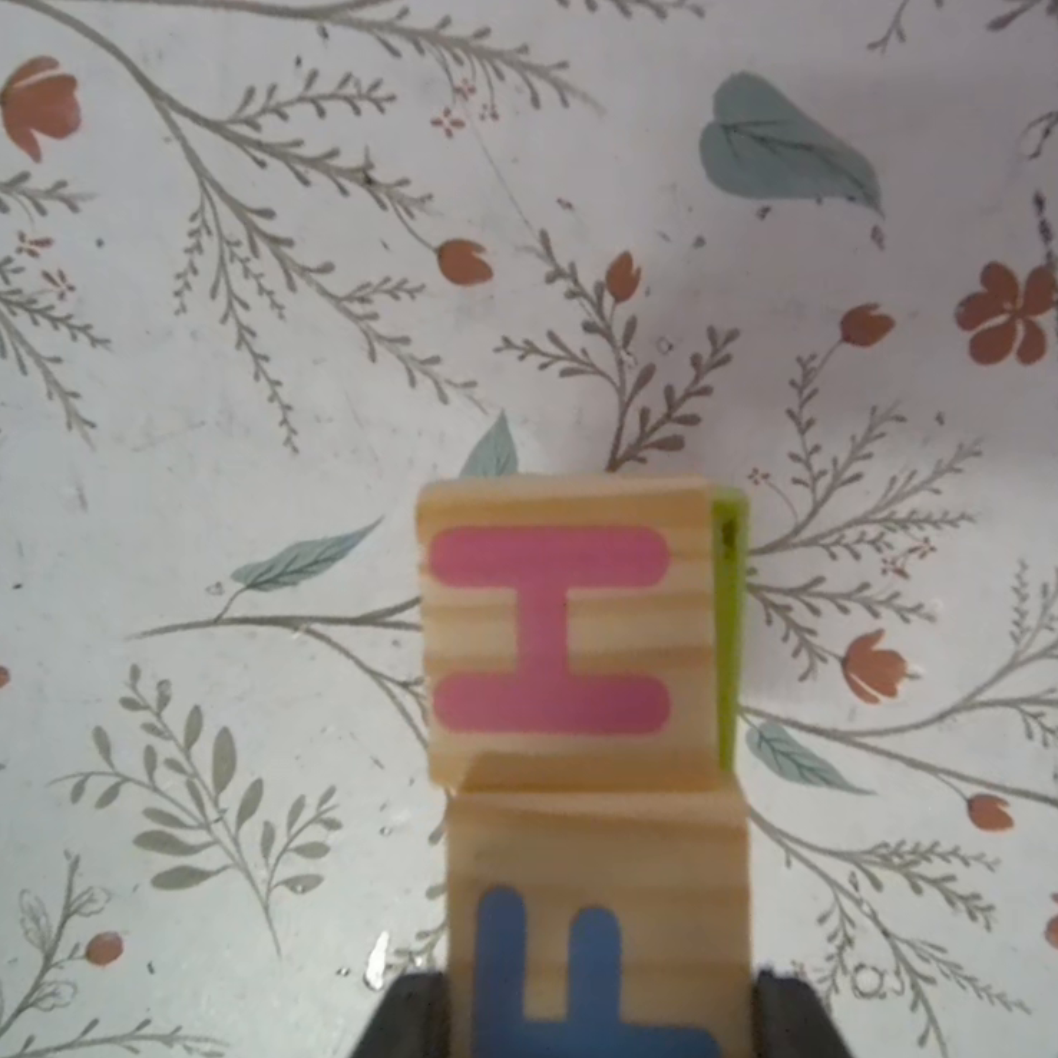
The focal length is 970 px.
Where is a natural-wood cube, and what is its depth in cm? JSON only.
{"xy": [599, 886], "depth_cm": 9.0}
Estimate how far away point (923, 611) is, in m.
0.167
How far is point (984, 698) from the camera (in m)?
0.167
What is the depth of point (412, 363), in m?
0.170
